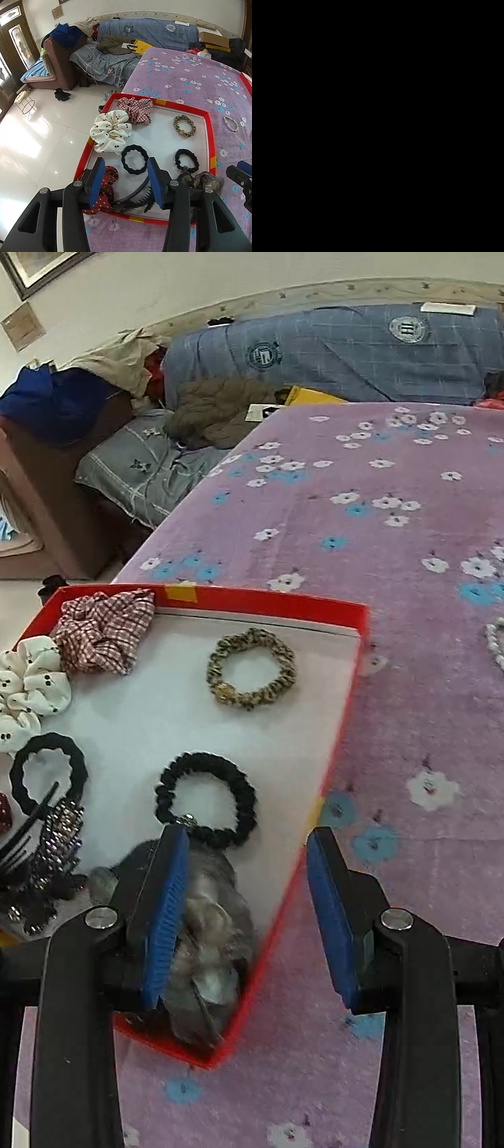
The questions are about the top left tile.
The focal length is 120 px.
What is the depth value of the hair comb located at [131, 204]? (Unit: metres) roughly 0.160 metres
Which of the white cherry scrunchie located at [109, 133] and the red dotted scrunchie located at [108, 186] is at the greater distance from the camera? the white cherry scrunchie
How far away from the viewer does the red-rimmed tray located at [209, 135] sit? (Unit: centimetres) roughly 23.4 centimetres
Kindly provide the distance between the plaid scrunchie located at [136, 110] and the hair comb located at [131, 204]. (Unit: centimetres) roughly 18.6 centimetres
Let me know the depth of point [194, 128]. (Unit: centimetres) roughly 25.5 centimetres
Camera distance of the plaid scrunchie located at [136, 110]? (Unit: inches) roughly 10.1 inches
